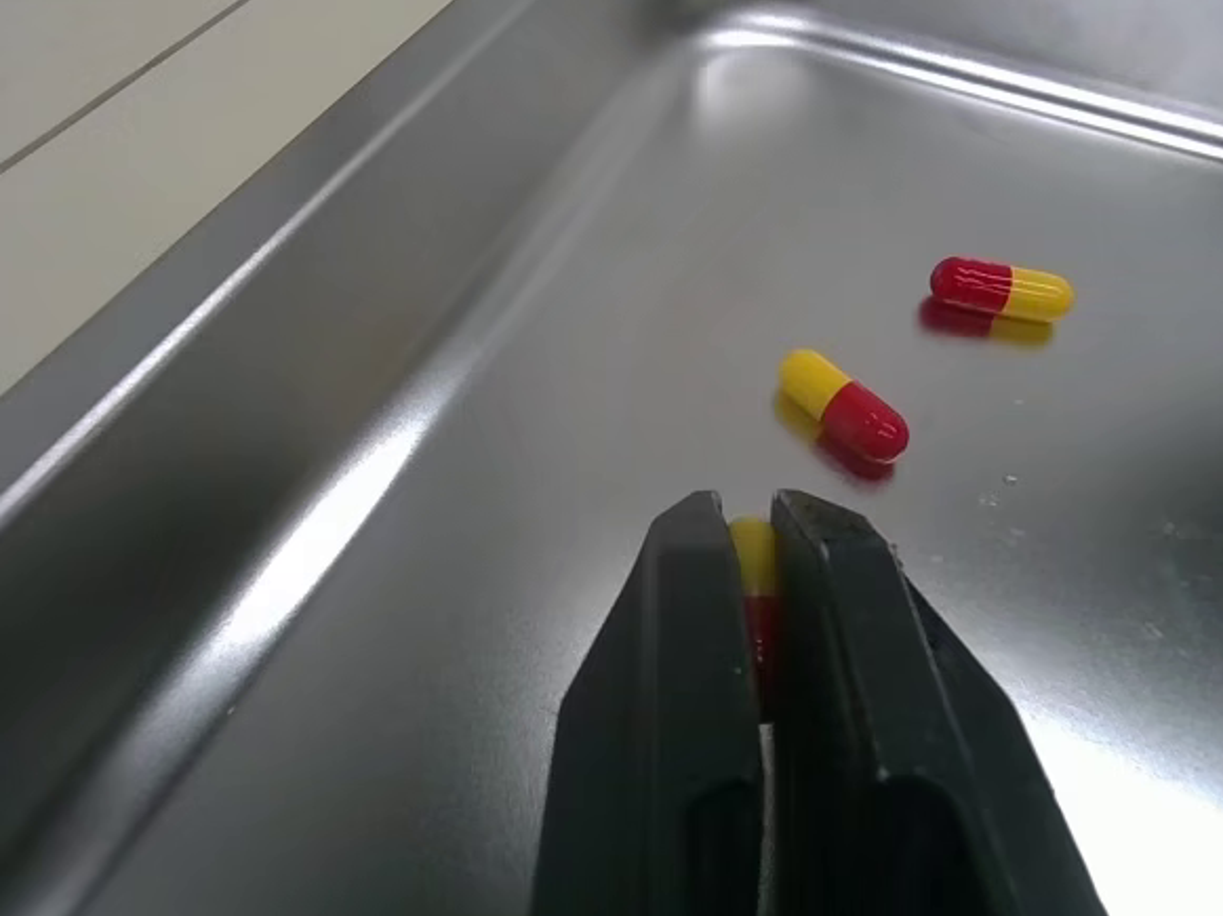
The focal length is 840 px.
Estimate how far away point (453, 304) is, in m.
0.111
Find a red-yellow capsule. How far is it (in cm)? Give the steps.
Location: (853, 415)
Edge pixels: (781, 363), (902, 452)
Size in the image = sqrt((902 - 781)^2 + (452 - 363)^2) = 150 px
Actual size ≈ 2.1 cm
Distance = focal length * actual size / size in the image = 840 * 2.1 / 150 = 11.8 cm
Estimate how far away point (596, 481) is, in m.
0.108
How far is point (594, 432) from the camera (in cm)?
11.3
